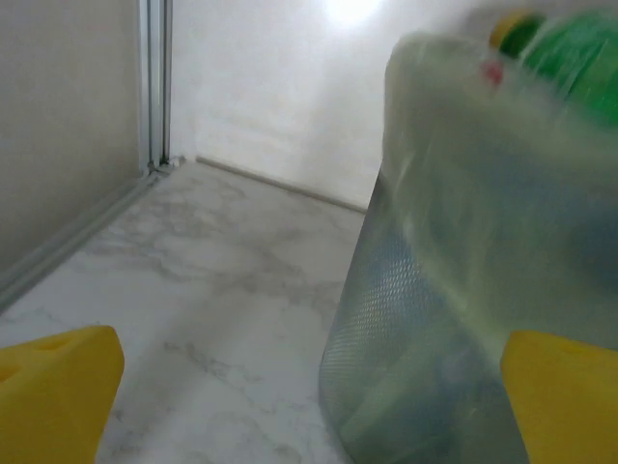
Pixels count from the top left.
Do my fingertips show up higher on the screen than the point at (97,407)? Yes.
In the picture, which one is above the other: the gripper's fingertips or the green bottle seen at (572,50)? In the picture, the green bottle seen at (572,50) is above the gripper's fingertips.
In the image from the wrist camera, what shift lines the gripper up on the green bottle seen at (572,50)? Correction is 12.8 cm right and 5.9 cm up.
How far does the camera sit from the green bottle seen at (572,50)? 18.6 cm, roughly.
